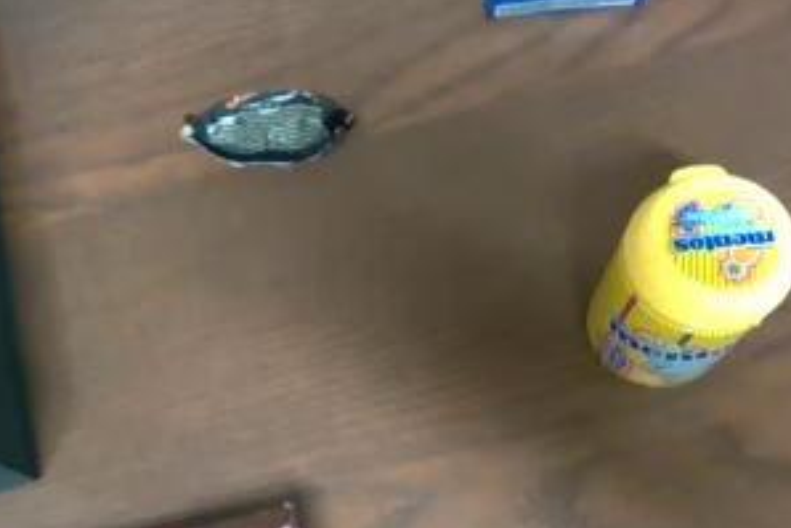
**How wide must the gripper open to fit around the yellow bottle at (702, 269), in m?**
roughly 0.052 m

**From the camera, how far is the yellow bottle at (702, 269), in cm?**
Close to 28.6 cm.

